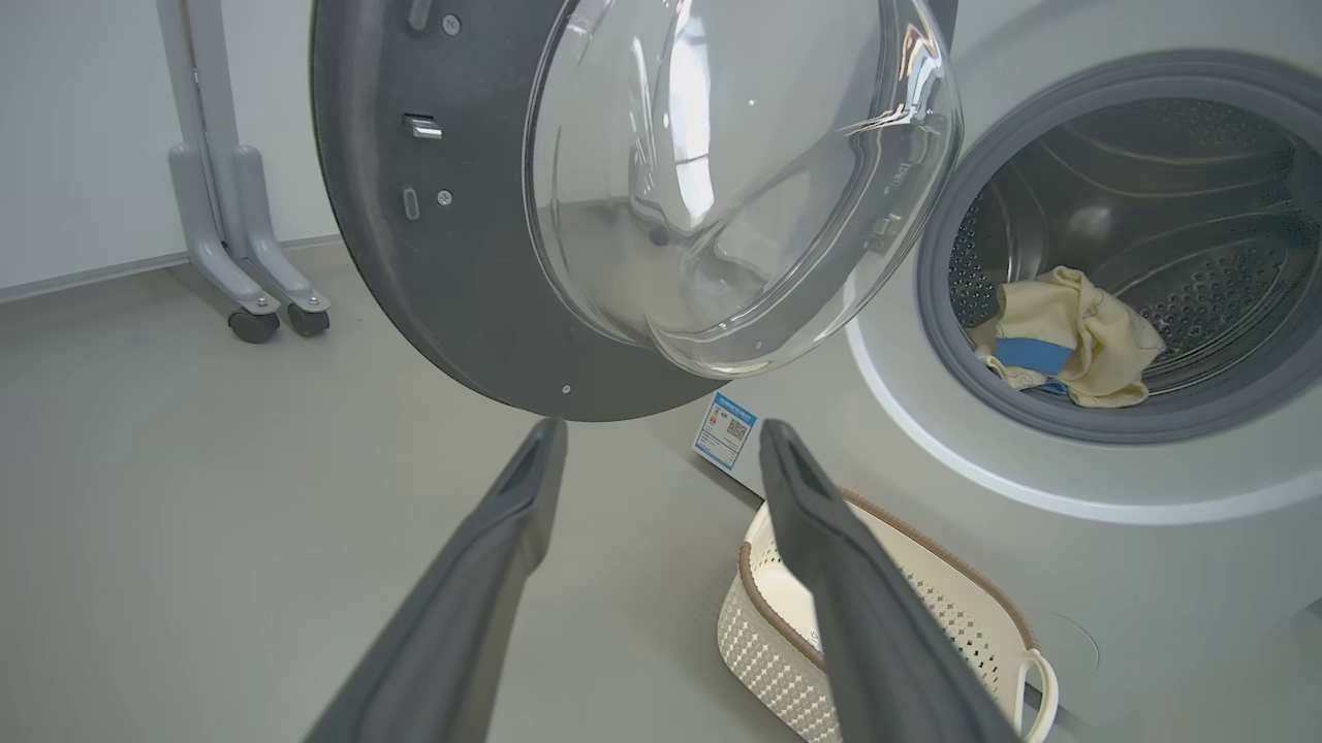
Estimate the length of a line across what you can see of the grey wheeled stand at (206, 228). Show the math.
True size ≈ 28.2 cm
Edge pixels: (168, 154), (265, 341)
Size in the image = √((265 − 168)² + (341 − 154)²) = 211 px
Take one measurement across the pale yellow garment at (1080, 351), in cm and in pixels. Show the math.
True size ≈ 17.7 cm
Edge pixels: (998, 297), (1147, 395)
Size in the image = √((1147 − 998)² + (395 − 297)²) = 178 px
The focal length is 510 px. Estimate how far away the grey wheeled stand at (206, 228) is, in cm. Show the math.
Depth = focal length × true size / size in the image = 510 × 28.2 / 211 = 68.2 cm
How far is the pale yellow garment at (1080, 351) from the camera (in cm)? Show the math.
Depth = focal length × true size / size in the image = 510 × 17.7 / 178 = 50.7 cm
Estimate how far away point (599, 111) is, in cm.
25.0
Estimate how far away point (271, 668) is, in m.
0.432
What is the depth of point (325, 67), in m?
0.194
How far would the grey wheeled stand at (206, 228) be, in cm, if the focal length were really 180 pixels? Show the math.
Depth = focal length × true size / size in the image = 180 × 28.2 / 211 = 24.1 cm
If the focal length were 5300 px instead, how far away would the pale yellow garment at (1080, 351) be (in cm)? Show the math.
Depth = focal length × true size / size in the image = 5300 × 17.7 / 178 = 527.0 cm
